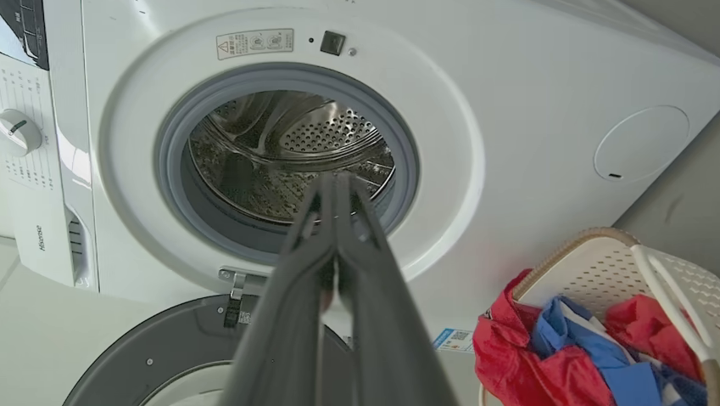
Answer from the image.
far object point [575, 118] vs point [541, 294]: Point [541, 294].
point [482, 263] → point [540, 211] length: 12 cm.
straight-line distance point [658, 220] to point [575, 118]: 22 cm.
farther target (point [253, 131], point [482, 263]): Point [253, 131].
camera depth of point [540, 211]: 59 cm.
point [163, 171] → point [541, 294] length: 53 cm.
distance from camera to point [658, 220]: 59 cm.
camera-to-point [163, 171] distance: 52 cm.
